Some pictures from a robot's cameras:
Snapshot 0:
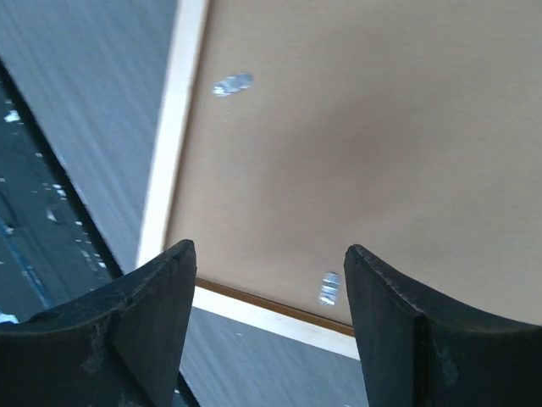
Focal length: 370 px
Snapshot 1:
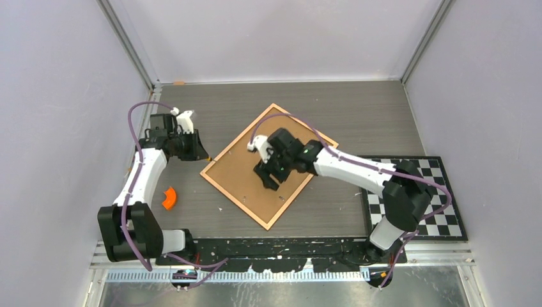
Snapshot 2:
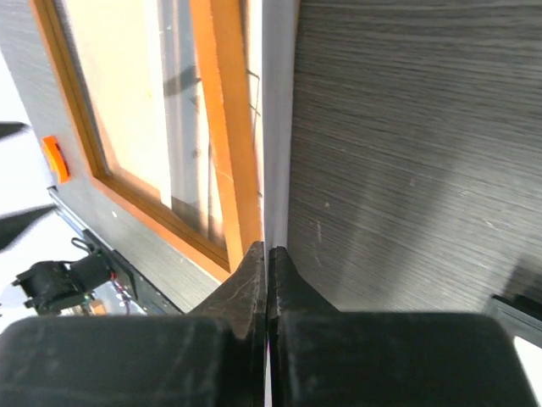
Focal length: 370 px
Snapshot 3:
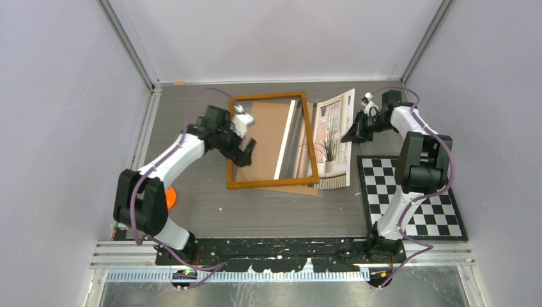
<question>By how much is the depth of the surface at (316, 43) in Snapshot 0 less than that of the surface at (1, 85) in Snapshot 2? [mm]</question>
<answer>545 mm</answer>
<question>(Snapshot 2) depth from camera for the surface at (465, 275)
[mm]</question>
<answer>Approx. 184 mm</answer>
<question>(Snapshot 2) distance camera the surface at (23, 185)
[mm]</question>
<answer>Approx. 855 mm</answer>
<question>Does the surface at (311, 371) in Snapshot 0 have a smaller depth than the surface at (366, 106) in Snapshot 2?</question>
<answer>No</answer>
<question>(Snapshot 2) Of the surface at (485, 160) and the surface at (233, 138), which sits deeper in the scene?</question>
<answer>The surface at (233, 138)</answer>
